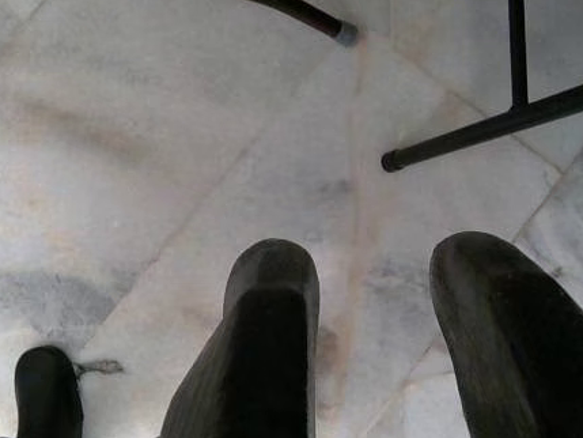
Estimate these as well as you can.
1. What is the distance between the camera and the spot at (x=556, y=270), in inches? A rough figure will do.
around 25 inches
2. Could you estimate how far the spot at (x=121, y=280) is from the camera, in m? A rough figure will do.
around 0.64 metres
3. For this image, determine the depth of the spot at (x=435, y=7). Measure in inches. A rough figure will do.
around 26 inches
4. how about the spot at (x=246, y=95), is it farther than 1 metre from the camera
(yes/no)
no
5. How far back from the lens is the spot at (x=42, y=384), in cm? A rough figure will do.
around 60 centimetres
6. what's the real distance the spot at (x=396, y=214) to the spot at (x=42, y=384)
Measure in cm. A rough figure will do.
around 43 centimetres
